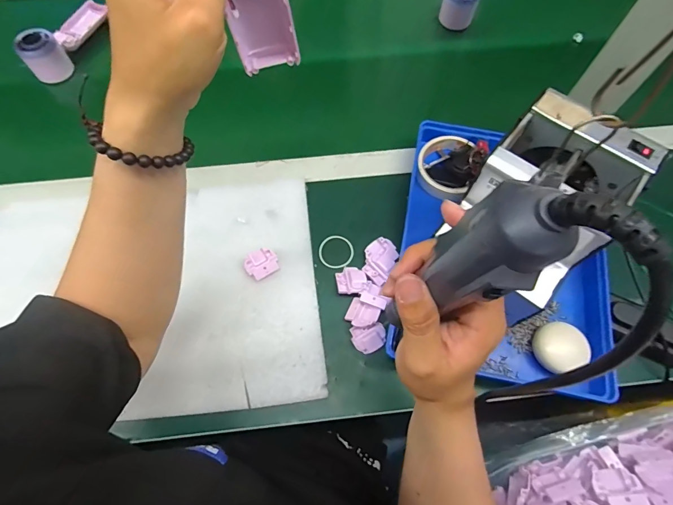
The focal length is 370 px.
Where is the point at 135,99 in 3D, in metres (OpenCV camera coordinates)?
(-0.117, -0.089, 0.217)

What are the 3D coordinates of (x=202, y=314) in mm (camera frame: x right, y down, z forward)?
(-153, 71, 426)

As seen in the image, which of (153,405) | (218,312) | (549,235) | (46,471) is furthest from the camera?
(218,312)

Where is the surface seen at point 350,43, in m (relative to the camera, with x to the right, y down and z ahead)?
(0.026, -0.388, 0.693)

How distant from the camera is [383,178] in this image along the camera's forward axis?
1.672ft

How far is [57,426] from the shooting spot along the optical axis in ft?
0.688

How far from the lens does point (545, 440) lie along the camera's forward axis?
35.8 centimetres

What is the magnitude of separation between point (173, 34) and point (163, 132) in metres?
0.062

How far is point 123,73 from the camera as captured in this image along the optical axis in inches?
8.30

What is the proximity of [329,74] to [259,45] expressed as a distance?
0.473 m

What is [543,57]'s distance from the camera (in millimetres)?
643

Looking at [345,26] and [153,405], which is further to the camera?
[345,26]

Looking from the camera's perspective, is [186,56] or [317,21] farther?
[317,21]

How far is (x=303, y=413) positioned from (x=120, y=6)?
0.369 metres

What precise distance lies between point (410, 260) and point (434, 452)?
0.151 meters

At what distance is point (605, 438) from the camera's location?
354 millimetres

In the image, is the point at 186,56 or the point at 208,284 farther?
the point at 208,284

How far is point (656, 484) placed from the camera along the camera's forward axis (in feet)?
1.019

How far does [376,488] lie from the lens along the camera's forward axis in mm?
451

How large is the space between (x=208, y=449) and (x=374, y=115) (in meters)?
0.671

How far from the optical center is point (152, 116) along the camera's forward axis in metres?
0.221

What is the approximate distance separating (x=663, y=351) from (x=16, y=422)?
55.4 cm

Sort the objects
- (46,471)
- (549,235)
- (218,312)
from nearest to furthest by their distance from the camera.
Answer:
(549,235), (46,471), (218,312)
